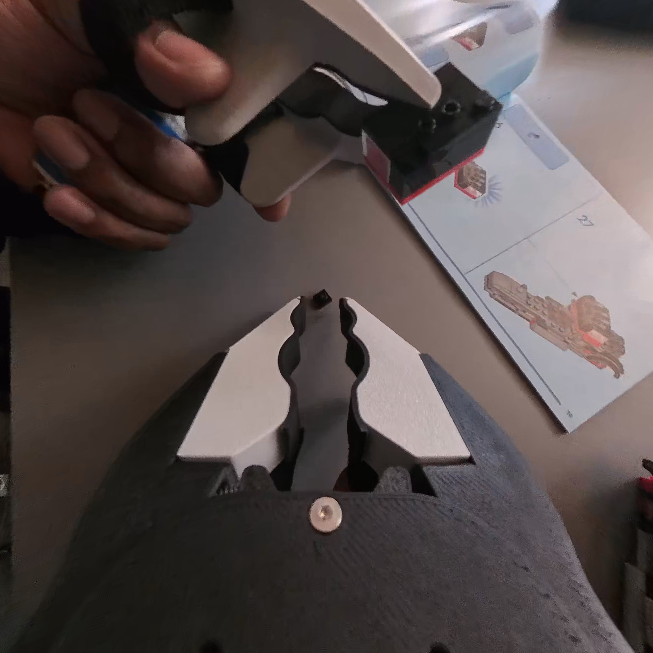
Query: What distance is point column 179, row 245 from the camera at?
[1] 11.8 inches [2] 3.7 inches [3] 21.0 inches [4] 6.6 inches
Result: 4
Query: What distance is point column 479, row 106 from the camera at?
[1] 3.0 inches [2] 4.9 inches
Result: 1
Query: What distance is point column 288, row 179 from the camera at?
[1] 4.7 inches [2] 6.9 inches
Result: 1
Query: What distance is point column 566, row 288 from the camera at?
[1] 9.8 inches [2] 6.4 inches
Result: 2
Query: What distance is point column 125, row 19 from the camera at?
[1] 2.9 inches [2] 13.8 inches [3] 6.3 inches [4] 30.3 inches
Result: 1
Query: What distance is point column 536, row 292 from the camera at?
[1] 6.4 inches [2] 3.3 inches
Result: 1
